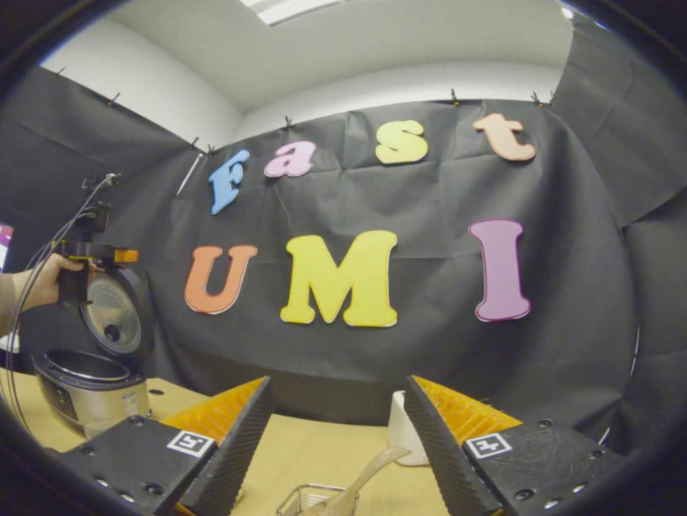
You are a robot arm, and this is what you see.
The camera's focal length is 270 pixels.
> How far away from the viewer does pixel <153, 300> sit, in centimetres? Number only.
100.5
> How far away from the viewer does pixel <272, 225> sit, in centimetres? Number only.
98.1
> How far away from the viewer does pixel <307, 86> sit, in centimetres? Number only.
231.0
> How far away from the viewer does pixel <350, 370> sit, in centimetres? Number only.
65.5
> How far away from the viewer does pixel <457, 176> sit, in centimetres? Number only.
76.3
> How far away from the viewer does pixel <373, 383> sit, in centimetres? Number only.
62.6
